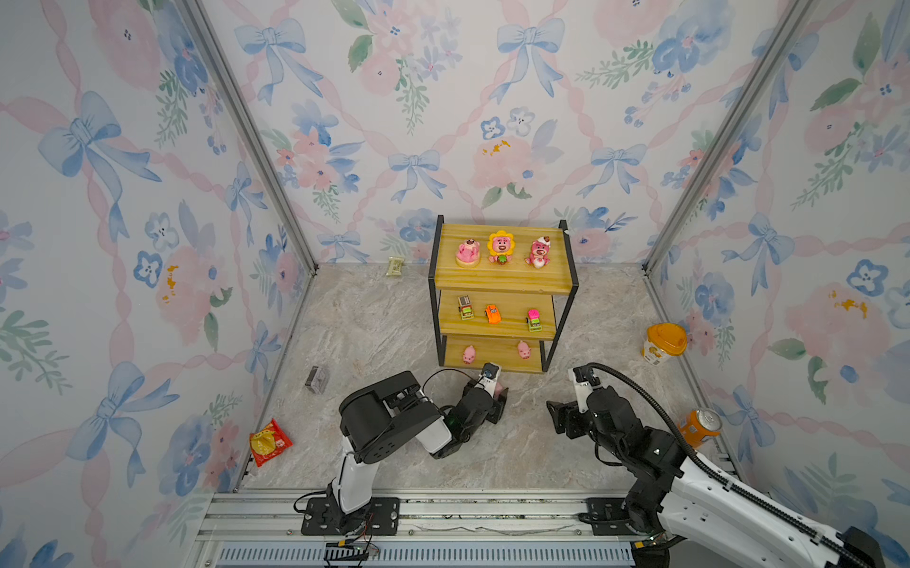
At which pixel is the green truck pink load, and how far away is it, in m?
(534, 319), 0.835 m
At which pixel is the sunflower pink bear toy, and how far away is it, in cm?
(501, 244), 72.1 cm
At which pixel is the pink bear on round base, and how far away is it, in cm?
(469, 254), 72.8 cm
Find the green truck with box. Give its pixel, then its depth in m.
(464, 303), 0.855 m
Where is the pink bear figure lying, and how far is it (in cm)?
(539, 252), 71.6 cm
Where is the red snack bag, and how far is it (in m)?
(271, 441), 0.822 m
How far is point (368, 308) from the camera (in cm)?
111.7
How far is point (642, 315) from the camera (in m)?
1.096
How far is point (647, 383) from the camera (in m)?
0.951
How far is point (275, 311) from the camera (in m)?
1.057
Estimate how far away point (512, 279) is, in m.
0.727
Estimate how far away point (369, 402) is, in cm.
52.5
